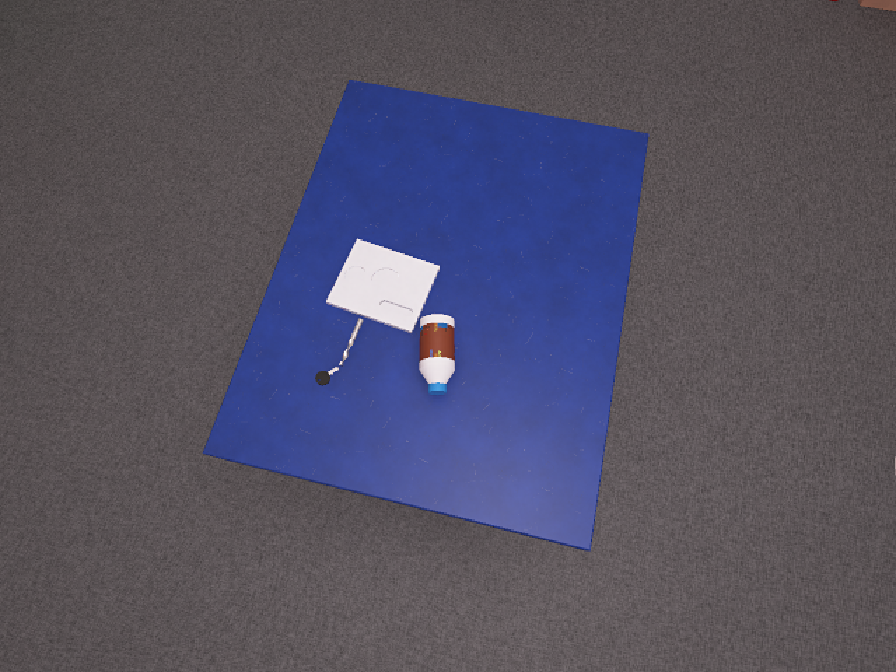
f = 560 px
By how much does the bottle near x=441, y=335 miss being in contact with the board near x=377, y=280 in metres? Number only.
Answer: 0.015
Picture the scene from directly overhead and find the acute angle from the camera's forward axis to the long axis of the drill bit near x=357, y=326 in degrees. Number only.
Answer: 21
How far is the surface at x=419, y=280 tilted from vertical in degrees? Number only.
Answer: 90
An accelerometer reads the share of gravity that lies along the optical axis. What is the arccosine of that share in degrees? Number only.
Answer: 21
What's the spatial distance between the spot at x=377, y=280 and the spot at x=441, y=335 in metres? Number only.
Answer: 0.180
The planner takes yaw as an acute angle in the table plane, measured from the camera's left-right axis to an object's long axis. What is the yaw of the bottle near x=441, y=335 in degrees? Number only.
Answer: 89
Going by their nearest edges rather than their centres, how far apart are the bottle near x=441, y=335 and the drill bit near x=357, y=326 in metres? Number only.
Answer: 0.104
